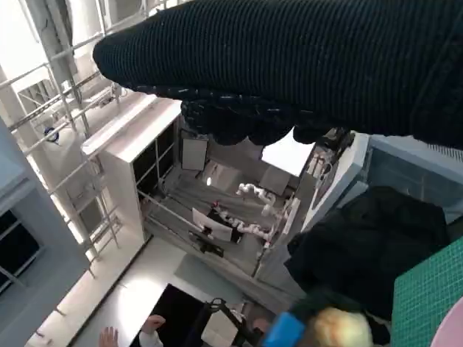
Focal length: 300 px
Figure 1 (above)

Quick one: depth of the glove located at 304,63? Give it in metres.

0.065 meters

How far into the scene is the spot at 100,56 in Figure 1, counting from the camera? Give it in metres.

0.084 meters

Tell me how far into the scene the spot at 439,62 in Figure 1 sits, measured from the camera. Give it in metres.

0.054 meters

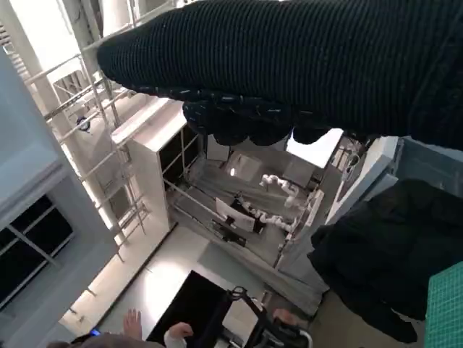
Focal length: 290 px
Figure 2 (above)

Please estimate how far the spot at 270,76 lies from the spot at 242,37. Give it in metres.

0.012 meters

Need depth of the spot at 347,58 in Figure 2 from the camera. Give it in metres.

0.064 meters

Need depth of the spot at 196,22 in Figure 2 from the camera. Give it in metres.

0.076 meters

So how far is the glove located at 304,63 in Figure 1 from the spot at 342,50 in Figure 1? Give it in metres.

0.008 meters

